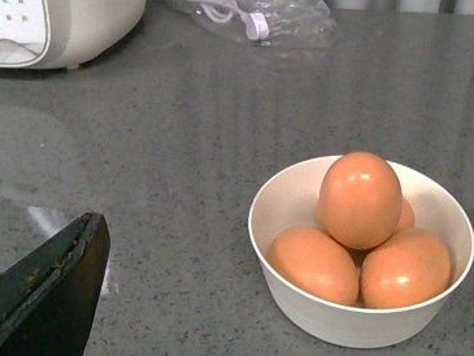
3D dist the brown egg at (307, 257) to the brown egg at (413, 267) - 52 mm.
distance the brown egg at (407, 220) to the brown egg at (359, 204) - 58 mm.
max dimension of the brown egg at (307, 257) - 49 mm.
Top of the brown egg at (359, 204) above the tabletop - 84 mm.
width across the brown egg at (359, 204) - 41 mm.
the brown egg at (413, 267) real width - 44 mm.
